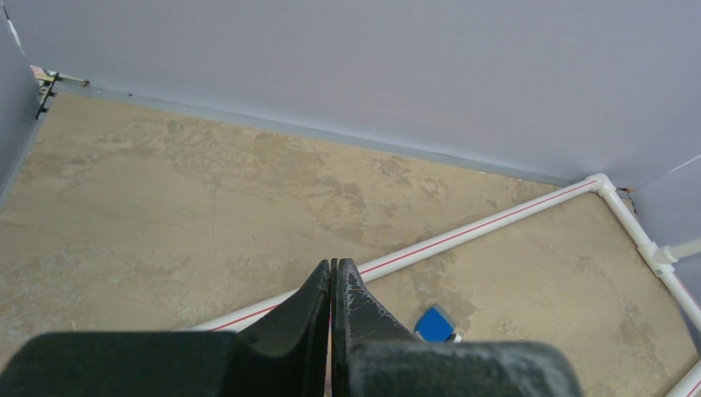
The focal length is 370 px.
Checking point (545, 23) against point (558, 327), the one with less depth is point (545, 23).
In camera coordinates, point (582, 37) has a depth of 487 mm.
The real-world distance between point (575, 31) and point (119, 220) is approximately 624 mm.
